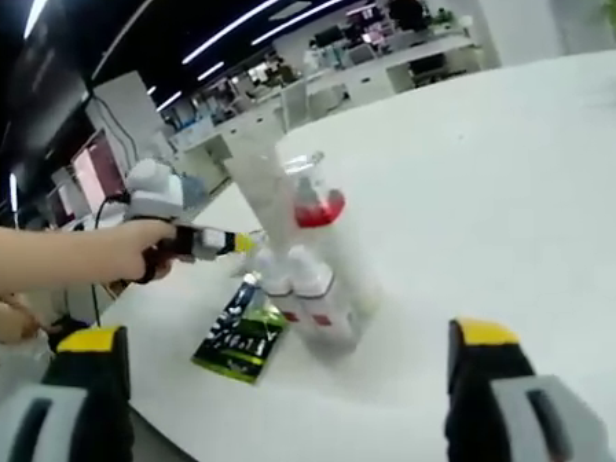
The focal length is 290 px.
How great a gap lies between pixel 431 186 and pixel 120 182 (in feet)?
2.49

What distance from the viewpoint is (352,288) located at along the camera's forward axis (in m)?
0.25

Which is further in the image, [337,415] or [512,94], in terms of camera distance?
[512,94]

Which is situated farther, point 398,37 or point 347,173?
point 398,37

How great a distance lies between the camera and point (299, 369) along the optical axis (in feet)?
0.85

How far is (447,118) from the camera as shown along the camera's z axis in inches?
23.38

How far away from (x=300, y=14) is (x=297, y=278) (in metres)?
5.79

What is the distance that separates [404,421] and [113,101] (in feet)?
16.84

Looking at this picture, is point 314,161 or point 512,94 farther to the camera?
point 512,94

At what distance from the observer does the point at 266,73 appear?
15.837 feet

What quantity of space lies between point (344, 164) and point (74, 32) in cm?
363.3

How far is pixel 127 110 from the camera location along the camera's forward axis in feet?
12.09

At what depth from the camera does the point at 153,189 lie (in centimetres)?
30.7

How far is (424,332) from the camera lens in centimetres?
23.5

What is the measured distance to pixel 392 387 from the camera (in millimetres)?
205

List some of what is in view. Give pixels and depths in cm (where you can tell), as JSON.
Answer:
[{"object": "clear plastic container", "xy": [297, 219]}, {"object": "dark green sachet", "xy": [241, 340], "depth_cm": 31.7}]

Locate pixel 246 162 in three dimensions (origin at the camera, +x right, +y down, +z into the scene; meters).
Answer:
(-0.053, -0.059, 0.241)

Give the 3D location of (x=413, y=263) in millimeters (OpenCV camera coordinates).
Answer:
(118, 38, 309)
